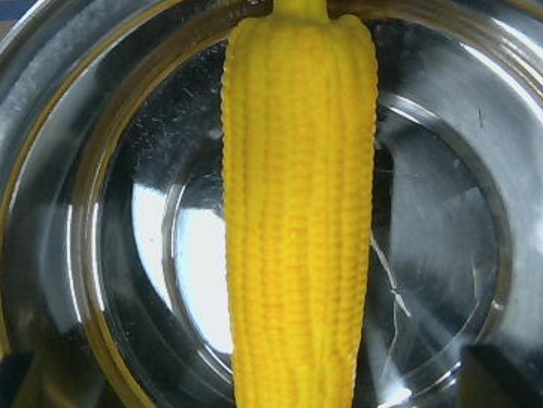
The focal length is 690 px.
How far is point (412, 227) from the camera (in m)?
0.27
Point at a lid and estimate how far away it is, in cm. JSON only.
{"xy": [73, 232], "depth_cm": 26.4}
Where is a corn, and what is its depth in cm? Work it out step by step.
Position in the image: (299, 97)
Edge pixels: (227, 230), (369, 230)
Size in pixels = 369 - 227 = 142 px
Physical size ≈ 4.8 cm
Depth = focal length * physical size / size in pixels = 690 * 4.8 / 142 = 23.3 cm
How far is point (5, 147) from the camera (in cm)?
20.8
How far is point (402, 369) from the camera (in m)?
0.27
